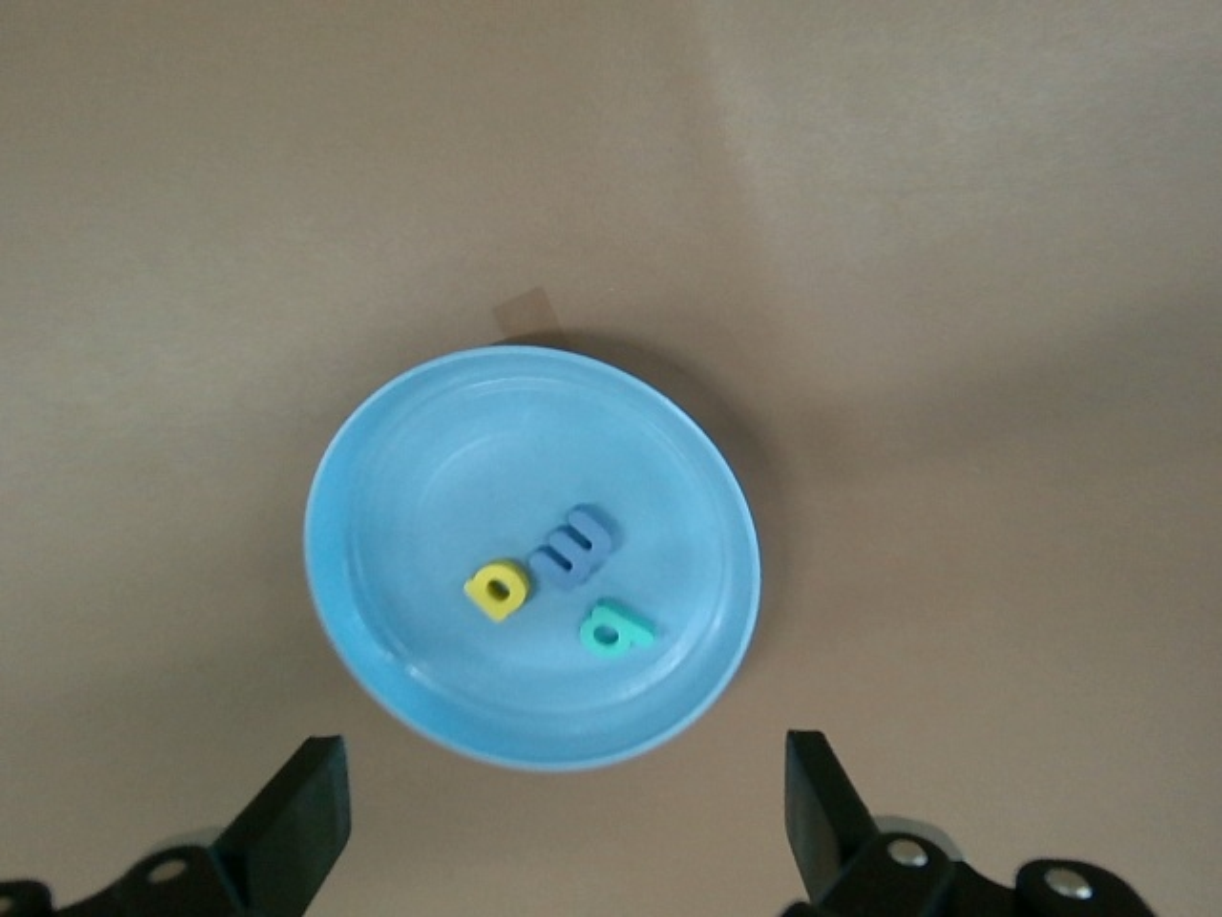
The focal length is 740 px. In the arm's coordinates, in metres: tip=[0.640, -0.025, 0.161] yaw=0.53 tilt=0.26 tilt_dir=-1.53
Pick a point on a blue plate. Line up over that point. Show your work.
Blue plate: pixel (411, 478)
Spot straight below the gripper: (638, 494)
Offset right in the picture: about -0.100 m
Offset up in the picture: about 0.006 m
Picture right, in the arm's axes = (cos(yaw), sin(yaw)) = (cos(0.53), sin(0.53)) = (0.863, 0.506)
Picture up, in the arm's axes = (-sin(yaw), cos(yaw)) = (-0.506, 0.863)
Move = offset right * picture right + offset up * picture up = -0.100 * (0.863, 0.506) + 0.006 * (-0.506, 0.863) = (-0.089, -0.045) m
New position = tip + move = (0.640, -0.025) + (-0.089, -0.045) = (0.551, -0.070) m
Distance to move = sqrt((-0.089)^2 + (-0.045)^2) = 0.100 m
Lined up before the move (within 0.02 m)? 0.100 >= 0.02, so no
